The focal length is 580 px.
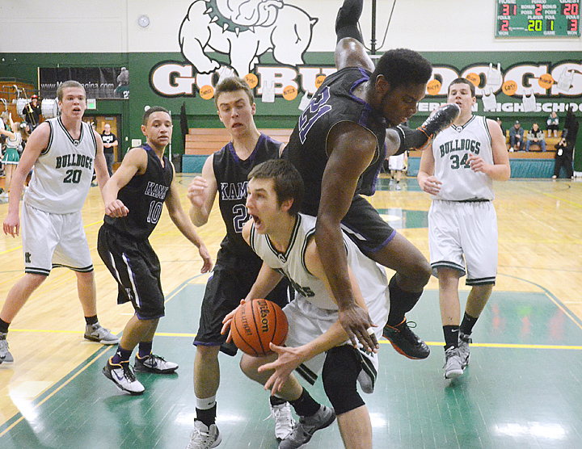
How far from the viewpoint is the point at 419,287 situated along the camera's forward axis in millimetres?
3074

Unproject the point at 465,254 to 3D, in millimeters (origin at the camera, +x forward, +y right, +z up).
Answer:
(3982, 1194, -208)

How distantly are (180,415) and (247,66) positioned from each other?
21.9 meters

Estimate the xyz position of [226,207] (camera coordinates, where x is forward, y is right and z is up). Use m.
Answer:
(3.05, -0.34, 0.09)

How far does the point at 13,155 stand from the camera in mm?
13766

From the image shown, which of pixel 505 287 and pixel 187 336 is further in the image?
pixel 505 287

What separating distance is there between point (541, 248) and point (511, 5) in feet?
57.2

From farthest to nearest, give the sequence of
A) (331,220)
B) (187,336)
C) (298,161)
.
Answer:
(187,336) → (298,161) → (331,220)

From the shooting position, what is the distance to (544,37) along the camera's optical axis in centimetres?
2289

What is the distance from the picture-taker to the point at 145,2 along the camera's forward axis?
2333 centimetres

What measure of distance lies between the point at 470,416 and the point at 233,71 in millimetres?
22144

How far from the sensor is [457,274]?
3920 millimetres

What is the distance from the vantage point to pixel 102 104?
24094 mm

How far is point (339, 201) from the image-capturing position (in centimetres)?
222

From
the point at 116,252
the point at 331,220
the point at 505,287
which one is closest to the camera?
the point at 331,220

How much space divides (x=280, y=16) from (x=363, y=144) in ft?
74.0

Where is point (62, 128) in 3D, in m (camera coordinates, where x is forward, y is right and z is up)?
(4.14, -1.63, 0.68)

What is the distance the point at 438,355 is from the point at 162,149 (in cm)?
242

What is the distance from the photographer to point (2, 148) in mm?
16781

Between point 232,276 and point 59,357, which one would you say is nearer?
point 232,276

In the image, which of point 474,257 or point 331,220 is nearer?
point 331,220

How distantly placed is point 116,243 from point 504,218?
30.2 ft

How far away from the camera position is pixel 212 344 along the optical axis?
2859mm
